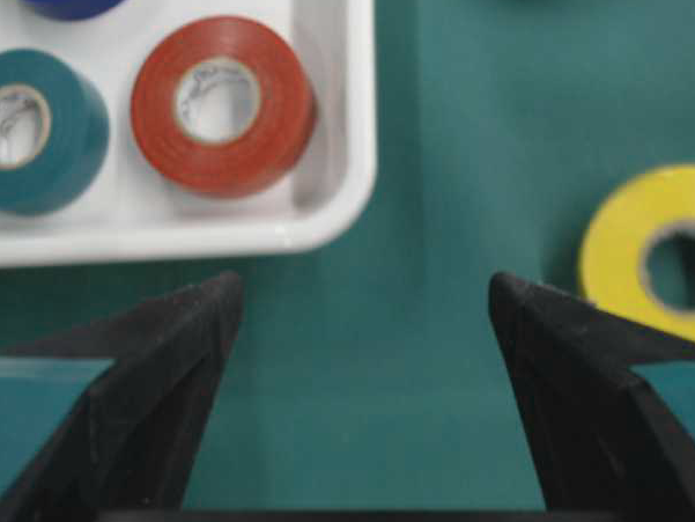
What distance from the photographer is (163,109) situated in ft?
0.973

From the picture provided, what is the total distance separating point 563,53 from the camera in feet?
0.967

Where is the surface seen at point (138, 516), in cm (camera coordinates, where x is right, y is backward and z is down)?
(-2.5, -8.6, 3.0)

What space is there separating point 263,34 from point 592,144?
137 mm

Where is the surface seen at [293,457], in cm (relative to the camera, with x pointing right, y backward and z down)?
(-2.1, -28.6, 7.6)

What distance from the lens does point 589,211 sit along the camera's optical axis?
283 mm

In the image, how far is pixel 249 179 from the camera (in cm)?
28.8

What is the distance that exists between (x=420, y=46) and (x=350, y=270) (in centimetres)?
9.7

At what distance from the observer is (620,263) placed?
26.1 cm

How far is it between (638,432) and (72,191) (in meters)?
0.272

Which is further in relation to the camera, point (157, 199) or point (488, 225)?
point (157, 199)

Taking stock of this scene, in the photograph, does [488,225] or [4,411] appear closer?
[4,411]

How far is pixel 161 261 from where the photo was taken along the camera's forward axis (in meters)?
0.309

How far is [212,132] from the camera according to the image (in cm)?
31.3

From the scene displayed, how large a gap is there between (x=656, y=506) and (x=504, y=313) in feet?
0.211

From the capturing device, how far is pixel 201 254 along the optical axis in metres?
0.266

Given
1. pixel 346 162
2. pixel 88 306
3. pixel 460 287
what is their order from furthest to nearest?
pixel 88 306 → pixel 460 287 → pixel 346 162

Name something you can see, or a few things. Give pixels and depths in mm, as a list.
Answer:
- yellow tape [662, 254]: 275 mm
